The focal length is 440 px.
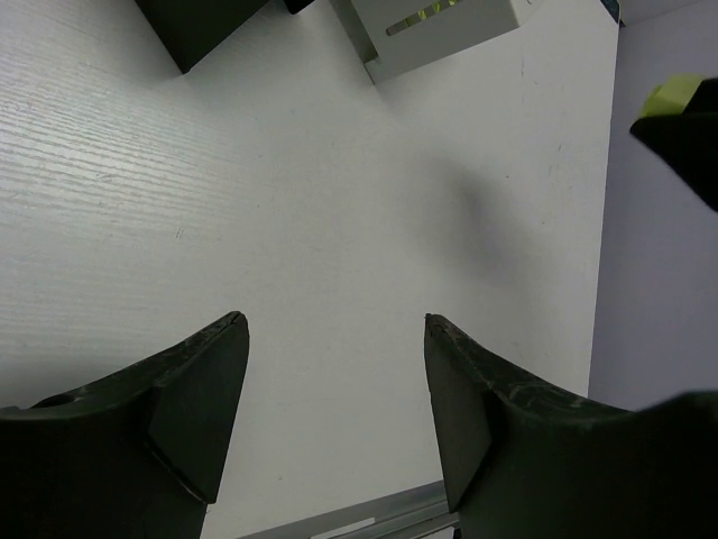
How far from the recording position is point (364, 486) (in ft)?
1.242

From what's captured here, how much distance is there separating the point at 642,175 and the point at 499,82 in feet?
1.227

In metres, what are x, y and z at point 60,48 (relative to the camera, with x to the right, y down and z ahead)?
(-0.151, -0.117, 0.226)

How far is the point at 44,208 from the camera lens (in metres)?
0.225

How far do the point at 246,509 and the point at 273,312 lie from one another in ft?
0.455

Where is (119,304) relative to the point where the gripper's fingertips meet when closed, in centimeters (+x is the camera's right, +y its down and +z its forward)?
(-12.7, 0.1, 10.0)

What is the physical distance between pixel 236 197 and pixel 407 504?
32.5 cm

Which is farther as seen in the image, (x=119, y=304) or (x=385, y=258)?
(x=385, y=258)

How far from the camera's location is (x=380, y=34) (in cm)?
32.8

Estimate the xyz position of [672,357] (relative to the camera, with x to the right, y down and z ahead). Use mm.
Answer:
(478, 124, 646)

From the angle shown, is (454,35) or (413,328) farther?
(413,328)

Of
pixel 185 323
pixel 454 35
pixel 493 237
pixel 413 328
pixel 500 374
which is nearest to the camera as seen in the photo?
pixel 500 374

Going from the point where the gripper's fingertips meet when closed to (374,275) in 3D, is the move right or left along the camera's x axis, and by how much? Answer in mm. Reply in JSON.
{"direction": "right", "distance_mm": 25}

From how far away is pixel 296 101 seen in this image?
320 millimetres

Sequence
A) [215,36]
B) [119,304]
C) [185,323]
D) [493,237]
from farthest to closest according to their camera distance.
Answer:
[493,237]
[185,323]
[119,304]
[215,36]

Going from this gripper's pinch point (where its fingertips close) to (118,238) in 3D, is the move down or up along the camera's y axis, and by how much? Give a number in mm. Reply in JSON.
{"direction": "up", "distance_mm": 37}

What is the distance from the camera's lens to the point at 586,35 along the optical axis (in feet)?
2.050

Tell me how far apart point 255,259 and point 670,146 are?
0.290m

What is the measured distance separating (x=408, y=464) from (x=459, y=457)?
0.345 m

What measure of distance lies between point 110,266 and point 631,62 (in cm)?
85.8

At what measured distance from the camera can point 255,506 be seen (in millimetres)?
311

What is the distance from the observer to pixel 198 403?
0.101 metres

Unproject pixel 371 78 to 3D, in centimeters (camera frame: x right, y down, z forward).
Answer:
(1.8, -16.2, 36.2)

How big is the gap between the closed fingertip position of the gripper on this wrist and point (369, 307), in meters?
0.226

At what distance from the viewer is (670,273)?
2.164 ft

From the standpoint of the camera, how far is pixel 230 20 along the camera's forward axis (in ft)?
0.682

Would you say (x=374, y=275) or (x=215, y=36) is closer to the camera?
(x=215, y=36)
